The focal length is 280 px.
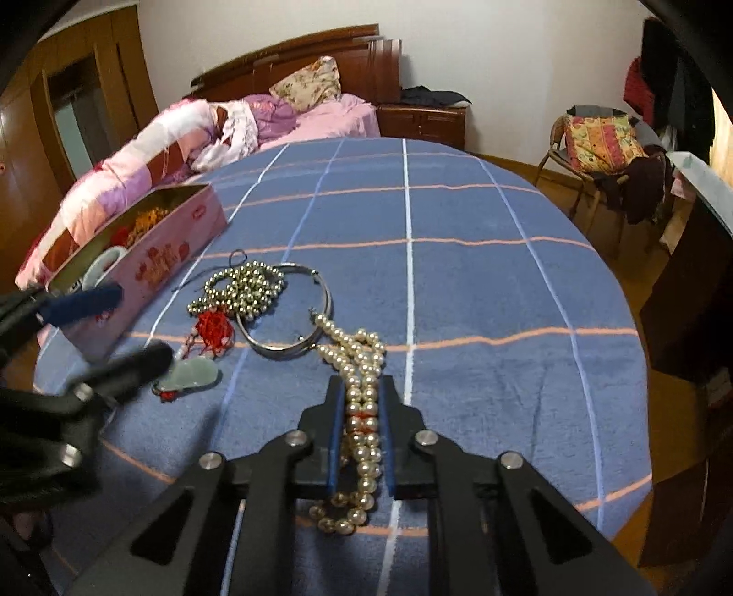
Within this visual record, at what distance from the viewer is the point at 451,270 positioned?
17.1 centimetres

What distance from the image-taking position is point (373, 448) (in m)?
0.11

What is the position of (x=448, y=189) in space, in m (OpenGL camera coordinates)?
(0.088, 0.119, -0.241)

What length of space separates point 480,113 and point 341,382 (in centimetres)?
211.9

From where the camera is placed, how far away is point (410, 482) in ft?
0.21

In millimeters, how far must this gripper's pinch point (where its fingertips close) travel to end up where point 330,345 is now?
29

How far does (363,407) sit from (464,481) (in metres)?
0.06

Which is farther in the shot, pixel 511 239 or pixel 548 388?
pixel 511 239

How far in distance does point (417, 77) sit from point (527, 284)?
80.08 inches

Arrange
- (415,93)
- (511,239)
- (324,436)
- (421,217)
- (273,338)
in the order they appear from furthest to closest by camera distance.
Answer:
1. (415,93)
2. (421,217)
3. (511,239)
4. (273,338)
5. (324,436)

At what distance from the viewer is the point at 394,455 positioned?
7.4 cm

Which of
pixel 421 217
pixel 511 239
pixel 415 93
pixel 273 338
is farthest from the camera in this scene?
pixel 415 93

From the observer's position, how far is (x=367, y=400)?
117 millimetres

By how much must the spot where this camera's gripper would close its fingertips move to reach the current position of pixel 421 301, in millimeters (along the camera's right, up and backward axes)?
(36, 43, -29)

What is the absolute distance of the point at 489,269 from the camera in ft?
0.54

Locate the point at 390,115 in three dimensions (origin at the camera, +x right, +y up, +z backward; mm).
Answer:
(197, 1173, -1357)

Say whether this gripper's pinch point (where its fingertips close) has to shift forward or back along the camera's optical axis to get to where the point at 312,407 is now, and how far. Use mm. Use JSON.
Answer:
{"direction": "back", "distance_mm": 33}

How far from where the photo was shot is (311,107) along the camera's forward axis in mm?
1324

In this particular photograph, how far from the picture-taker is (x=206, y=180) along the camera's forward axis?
35.1 cm

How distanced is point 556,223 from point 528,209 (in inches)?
1.15

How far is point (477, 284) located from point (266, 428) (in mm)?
142

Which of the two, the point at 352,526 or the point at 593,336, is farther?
the point at 593,336

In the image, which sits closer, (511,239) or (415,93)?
(511,239)

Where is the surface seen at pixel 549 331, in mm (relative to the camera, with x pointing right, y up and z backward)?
(102, -10, -125)

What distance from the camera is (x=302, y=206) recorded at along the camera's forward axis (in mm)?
254

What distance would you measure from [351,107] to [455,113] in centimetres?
60.1

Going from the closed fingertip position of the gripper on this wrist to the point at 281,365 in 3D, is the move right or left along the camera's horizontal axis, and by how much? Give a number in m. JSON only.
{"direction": "left", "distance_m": 0.041}
